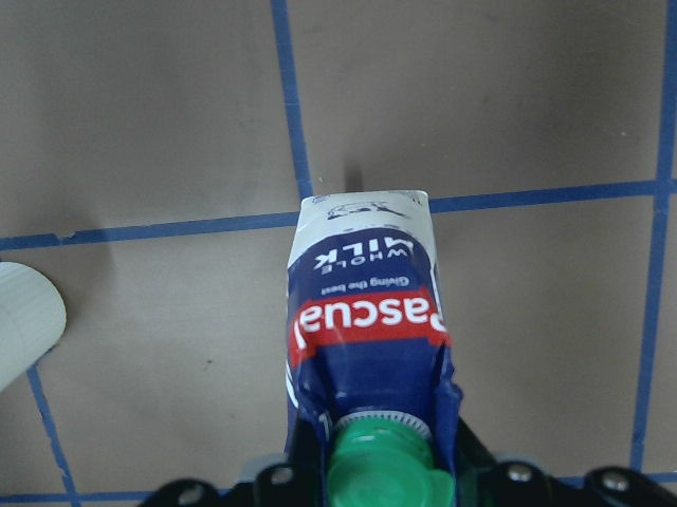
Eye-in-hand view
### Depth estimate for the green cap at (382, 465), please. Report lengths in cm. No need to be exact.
roughly 12cm

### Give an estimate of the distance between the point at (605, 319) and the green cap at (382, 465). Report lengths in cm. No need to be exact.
roughly 29cm

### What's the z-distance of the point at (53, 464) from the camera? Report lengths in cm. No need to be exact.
roughly 43cm

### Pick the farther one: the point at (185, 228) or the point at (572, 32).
the point at (185, 228)

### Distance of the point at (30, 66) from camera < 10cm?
no

